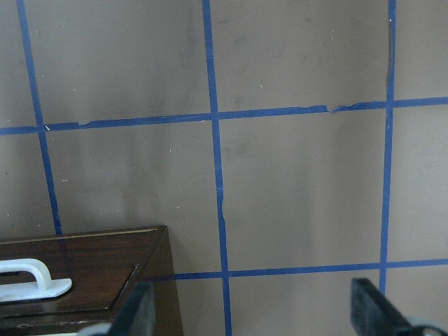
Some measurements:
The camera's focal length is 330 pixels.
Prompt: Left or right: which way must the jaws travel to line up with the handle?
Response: left

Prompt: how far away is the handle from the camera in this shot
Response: 32.1 cm

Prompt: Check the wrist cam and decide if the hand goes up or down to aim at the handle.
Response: down

